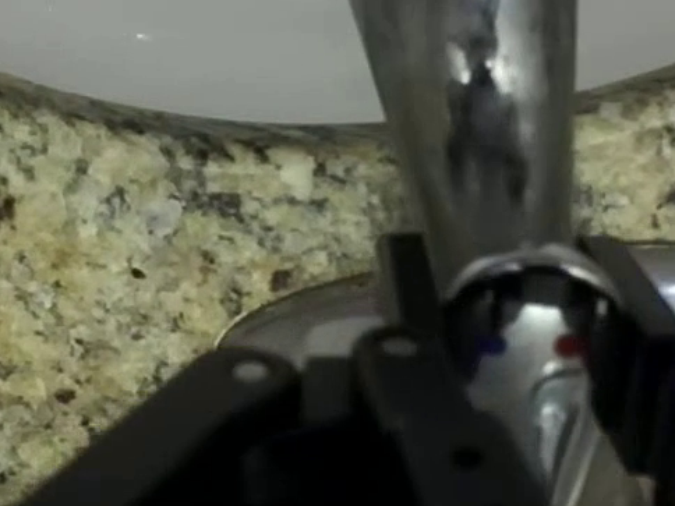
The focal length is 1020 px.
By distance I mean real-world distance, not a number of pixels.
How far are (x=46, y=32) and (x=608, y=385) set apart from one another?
179 mm

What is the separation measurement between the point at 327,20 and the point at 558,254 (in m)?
0.13

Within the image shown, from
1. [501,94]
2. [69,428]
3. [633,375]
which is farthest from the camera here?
[69,428]

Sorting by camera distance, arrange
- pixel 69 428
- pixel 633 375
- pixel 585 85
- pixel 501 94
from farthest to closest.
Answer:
1. pixel 69 428
2. pixel 585 85
3. pixel 501 94
4. pixel 633 375

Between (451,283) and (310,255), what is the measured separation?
4.48 inches

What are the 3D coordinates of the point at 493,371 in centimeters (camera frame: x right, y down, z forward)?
(2.3, 1.7, 15.4)

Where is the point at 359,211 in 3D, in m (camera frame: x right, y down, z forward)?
(0.006, -0.011, 0.267)

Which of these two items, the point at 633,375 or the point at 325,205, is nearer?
the point at 633,375

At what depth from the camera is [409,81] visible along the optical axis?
17.1 cm

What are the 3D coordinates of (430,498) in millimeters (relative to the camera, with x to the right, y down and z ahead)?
(8, 22, 94)

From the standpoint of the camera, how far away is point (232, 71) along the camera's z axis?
0.882ft

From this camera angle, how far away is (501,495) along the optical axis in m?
0.10

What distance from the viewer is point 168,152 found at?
0.854 feet

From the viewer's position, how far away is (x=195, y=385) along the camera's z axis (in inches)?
4.70

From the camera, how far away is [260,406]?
115mm

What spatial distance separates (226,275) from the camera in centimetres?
27.8

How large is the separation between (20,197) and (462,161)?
144 mm

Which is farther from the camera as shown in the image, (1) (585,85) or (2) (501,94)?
(1) (585,85)

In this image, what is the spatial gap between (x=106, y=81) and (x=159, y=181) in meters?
0.03

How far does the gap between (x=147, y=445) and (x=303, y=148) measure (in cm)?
15.9

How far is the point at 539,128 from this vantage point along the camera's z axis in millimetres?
170

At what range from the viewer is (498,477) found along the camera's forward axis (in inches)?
3.84
